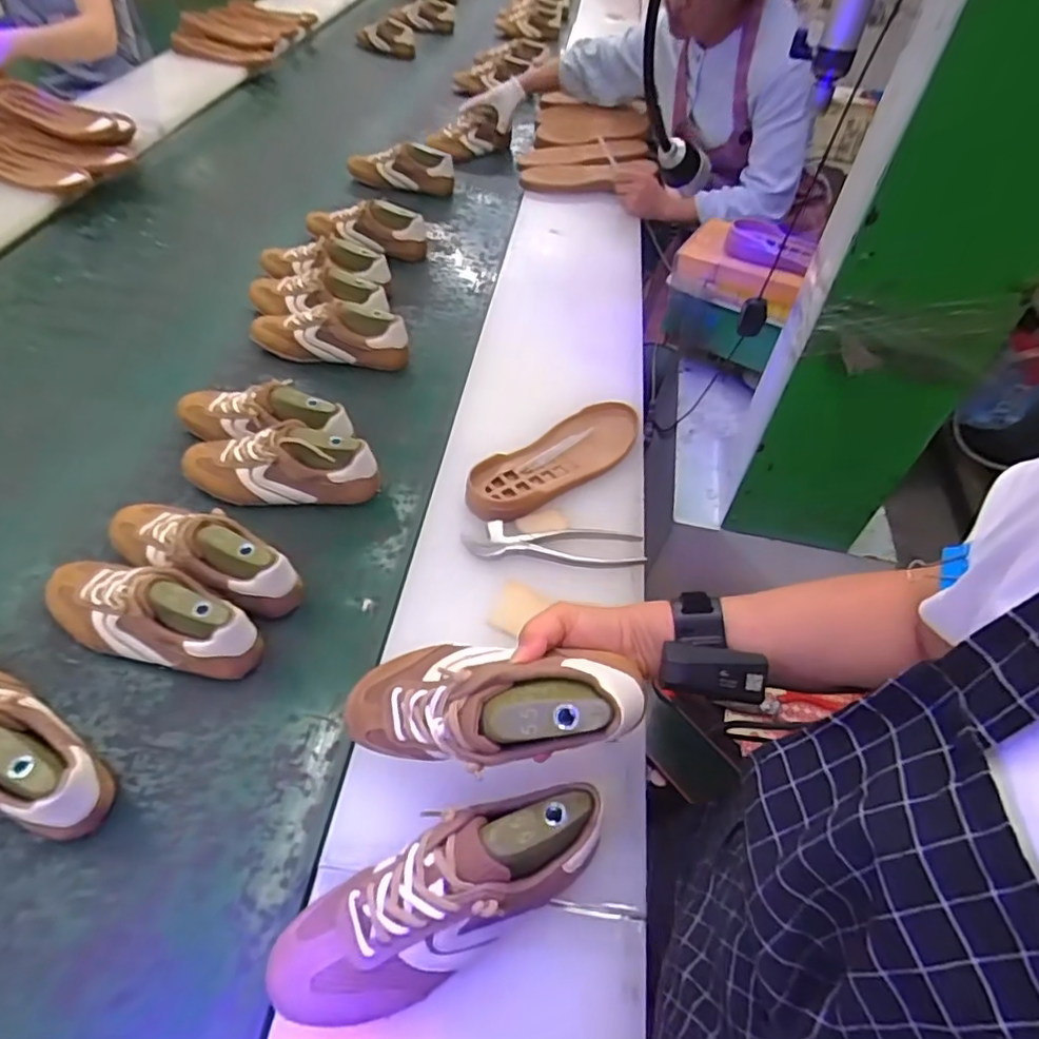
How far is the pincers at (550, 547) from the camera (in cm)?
67.4
